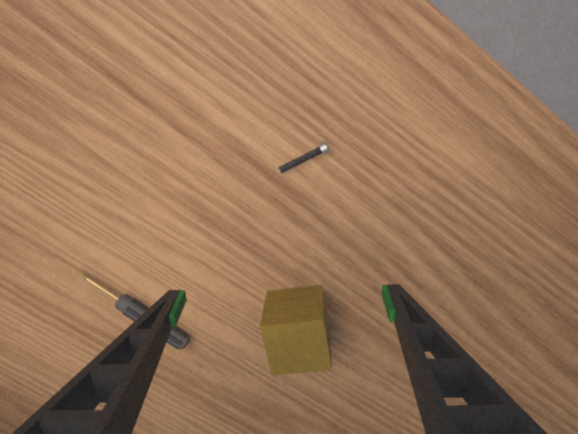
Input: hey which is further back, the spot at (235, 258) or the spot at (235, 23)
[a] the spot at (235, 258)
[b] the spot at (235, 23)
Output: [a] the spot at (235, 258)
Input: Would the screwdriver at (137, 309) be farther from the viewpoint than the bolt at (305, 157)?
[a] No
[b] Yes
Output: [b] Yes
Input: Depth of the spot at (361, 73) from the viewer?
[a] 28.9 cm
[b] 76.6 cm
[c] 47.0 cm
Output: [a] 28.9 cm
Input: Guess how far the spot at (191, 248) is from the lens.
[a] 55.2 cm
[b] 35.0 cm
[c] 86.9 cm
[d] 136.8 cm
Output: [b] 35.0 cm
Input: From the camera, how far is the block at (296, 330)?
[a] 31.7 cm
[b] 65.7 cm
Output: [a] 31.7 cm
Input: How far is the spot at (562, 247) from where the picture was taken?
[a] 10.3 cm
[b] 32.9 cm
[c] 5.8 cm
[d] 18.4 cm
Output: [b] 32.9 cm
